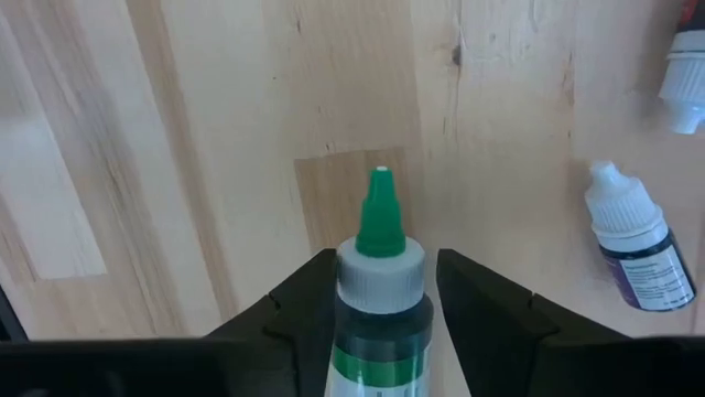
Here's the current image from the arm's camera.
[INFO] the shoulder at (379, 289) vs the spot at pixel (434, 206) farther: the spot at pixel (434, 206)
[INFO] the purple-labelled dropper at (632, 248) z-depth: 4.0 in
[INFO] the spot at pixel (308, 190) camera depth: 4.9 in
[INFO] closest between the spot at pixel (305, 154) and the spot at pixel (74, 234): the spot at pixel (305, 154)
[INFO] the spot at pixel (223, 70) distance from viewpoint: 4.5 in
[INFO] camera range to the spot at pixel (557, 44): 4.0 in
